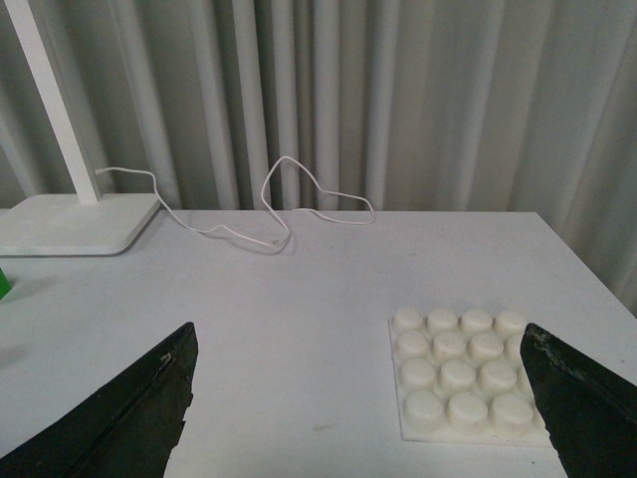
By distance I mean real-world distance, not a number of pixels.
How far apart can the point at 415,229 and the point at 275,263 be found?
204 mm

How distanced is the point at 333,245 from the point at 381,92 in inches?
8.64

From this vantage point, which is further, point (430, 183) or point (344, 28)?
point (430, 183)

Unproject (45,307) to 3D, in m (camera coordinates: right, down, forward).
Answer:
(-0.294, 0.068, 0.422)

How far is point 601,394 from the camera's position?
74mm

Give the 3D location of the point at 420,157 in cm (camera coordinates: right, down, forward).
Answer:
(15.6, -13.2, 60.7)

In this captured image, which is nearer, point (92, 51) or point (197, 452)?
point (197, 452)

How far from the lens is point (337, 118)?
559 mm

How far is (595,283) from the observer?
17.47 inches

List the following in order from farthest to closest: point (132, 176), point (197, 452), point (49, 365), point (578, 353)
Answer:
point (132, 176)
point (49, 365)
point (197, 452)
point (578, 353)

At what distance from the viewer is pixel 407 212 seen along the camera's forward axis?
0.60m

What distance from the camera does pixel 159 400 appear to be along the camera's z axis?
8.0cm

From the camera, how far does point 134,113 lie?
592mm

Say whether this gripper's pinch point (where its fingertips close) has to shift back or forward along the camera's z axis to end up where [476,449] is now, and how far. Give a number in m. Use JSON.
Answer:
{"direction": "forward", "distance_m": 0.180}

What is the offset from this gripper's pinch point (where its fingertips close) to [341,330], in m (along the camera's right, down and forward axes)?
(0.014, 0.061, 0.286)

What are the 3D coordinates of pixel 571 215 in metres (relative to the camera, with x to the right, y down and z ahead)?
(0.391, -0.044, 0.608)

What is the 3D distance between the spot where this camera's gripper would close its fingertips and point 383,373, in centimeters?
26.1

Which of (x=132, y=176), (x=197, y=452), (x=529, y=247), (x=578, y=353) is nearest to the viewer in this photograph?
(x=578, y=353)

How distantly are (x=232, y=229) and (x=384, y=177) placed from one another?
0.24 m

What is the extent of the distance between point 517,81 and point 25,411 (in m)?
0.66

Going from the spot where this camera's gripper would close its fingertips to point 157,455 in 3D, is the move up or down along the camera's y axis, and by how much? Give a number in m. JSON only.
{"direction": "down", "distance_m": 0.021}

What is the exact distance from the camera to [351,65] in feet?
1.76

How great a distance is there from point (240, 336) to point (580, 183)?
0.53 meters

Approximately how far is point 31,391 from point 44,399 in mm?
18

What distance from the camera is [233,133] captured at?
1.953ft

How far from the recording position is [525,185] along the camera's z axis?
2.021 ft

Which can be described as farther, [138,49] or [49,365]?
[138,49]
